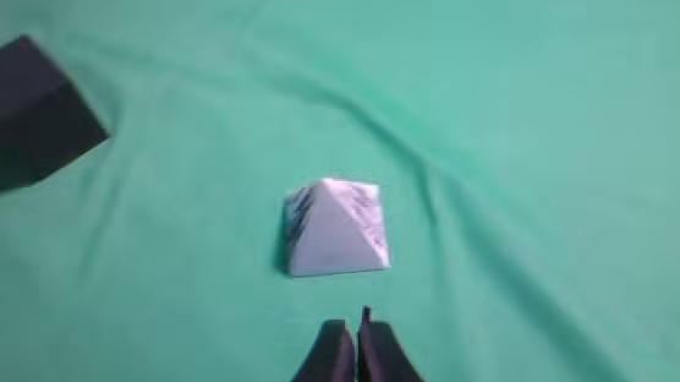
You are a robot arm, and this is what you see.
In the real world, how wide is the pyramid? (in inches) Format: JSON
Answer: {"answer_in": 2.6}
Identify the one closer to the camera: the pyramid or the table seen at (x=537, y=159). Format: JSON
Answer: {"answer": "pyramid"}
